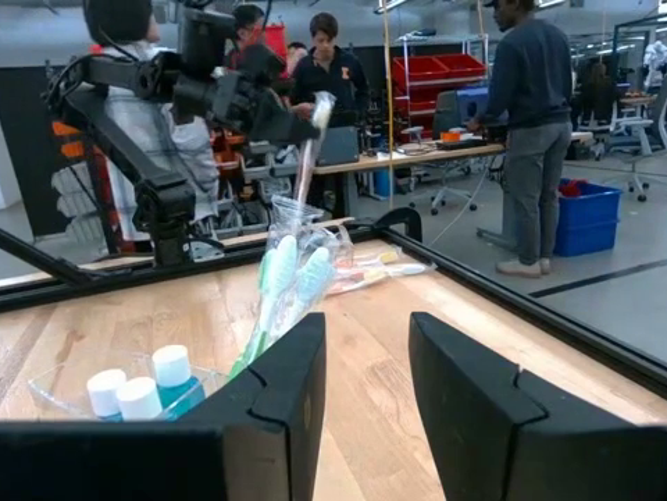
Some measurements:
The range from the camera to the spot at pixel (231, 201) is 7 ft.
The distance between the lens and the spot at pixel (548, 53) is 7 ft.
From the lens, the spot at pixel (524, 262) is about 8 ft away.
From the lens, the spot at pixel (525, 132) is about 7 ft away.
